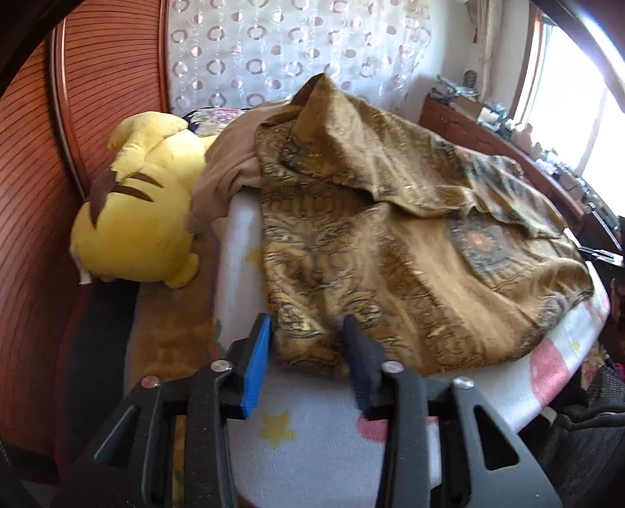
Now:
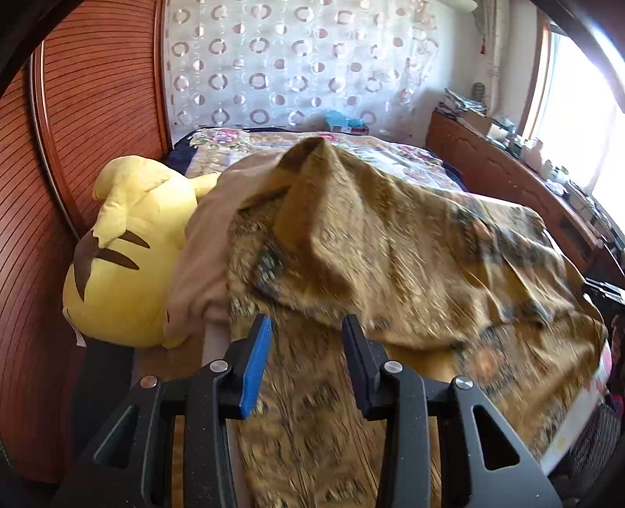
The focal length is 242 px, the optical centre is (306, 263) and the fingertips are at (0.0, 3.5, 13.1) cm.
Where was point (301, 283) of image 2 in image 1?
[320, 160]
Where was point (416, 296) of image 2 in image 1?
[412, 183]
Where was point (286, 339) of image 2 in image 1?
[309, 197]
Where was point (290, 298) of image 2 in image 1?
[311, 169]
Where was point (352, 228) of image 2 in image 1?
[354, 132]
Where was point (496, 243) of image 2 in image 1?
[476, 167]
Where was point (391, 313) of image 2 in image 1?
[396, 185]
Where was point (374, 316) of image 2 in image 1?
[382, 184]
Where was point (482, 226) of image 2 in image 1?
[462, 152]
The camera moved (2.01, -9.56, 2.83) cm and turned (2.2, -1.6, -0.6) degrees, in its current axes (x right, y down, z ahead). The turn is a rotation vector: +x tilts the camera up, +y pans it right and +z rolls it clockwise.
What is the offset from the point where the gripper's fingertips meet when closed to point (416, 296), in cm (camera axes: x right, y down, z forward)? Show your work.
In image 1: (412, 183)
Lens distortion: too large to triangulate
Depth ≈ 18.3 cm
Right of the camera ≈ 9.0 cm
Down from the camera ≈ 2.8 cm
From the fingertips = (right, down, depth) - fingertips = (9.0, 2.8, 18.3) - (0.0, 3.5, 13.1) = (9.0, -0.7, 5.2) cm
Between the fingers? no
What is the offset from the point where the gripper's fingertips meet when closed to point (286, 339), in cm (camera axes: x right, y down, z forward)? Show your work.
In image 1: (309, 197)
Lens distortion: small
Corrected for the turn = (309, 197) rotated by (-2.2, 1.6, 0.6) degrees = (316, 207)
Parallax in y = 207 - 339 = -132 px
Pixels from centre = 207 - 263 = -56 px
Depth = (focal length × move down - pixels from centre × move ahead) / parallax = (242 × (-9.56) - (-56) × 2.83) / (-132) = (-2313.52 - (-158.48)) / (-132) = -2155.04 / (-132) = 16.3 cm
Right of the camera ≈ -1.4 cm
Down from the camera ≈ 5.3 cm
From the fingertips = (right, down, depth) - fingertips = (-1.4, 5.3, 16.3) - (0.0, 3.5, 13.1) = (-1.4, 1.8, 3.2) cm
Between the fingers? no
